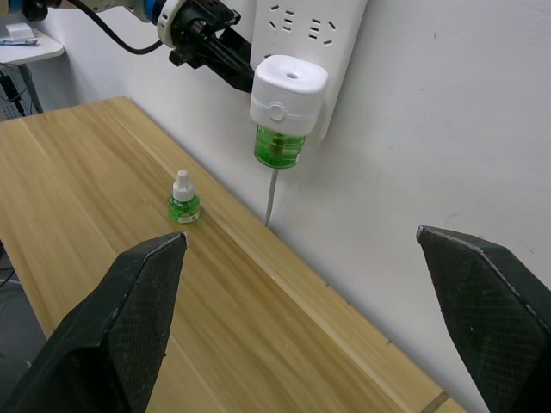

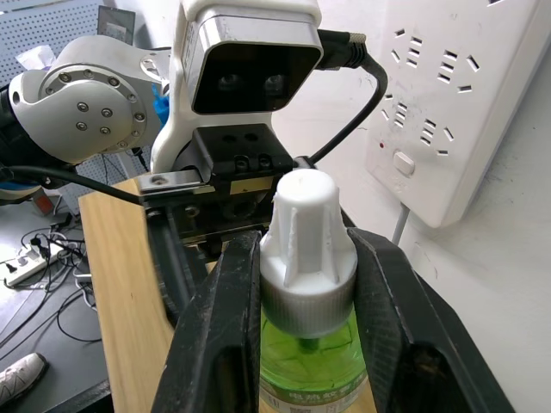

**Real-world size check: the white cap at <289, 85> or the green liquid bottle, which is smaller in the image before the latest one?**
The green liquid bottle.

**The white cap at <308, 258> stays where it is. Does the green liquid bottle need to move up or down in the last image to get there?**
Up.

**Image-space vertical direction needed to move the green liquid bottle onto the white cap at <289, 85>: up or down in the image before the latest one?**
Up.

